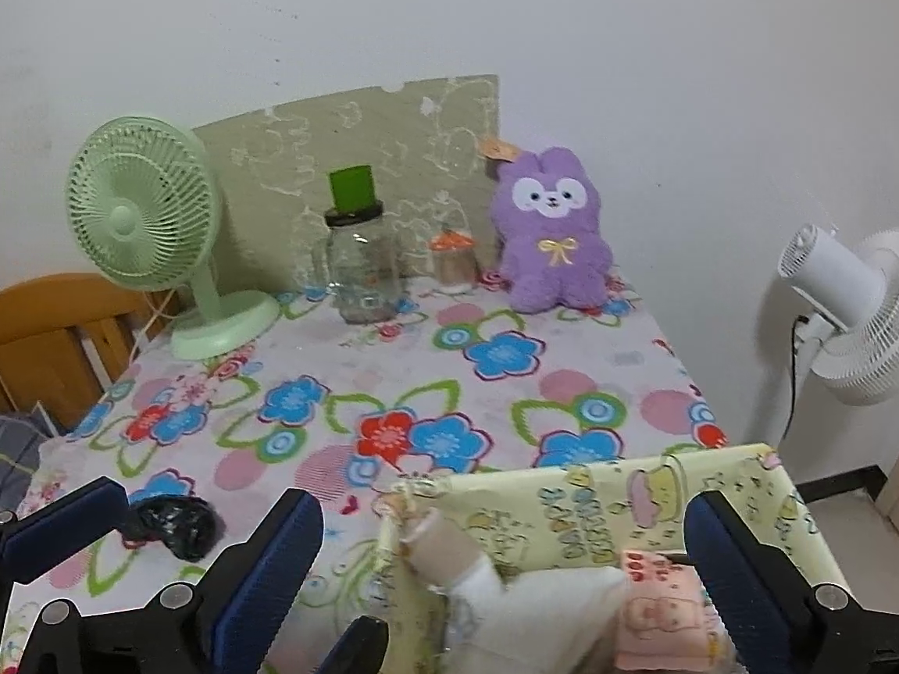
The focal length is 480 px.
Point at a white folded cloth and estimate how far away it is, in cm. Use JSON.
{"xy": [530, 641], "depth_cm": 16.8}
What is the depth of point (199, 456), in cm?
37.8
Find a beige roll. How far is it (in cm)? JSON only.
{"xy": [444, 551], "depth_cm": 20.2}
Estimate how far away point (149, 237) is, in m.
0.40
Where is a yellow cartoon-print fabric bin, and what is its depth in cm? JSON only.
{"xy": [585, 508], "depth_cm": 22.6}
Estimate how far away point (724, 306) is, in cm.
74.8
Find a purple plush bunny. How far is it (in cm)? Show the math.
Pixel: (554, 231)
Opposite edges: (503, 238), (598, 223)
Size in the image = sqrt((598 - 503)^2 + (238 - 223)^2) = 96 px
Actual size: about 11.7 cm
Distance = focal length * actual size / size in the image = 480 * 11.7 / 96 = 58.5 cm
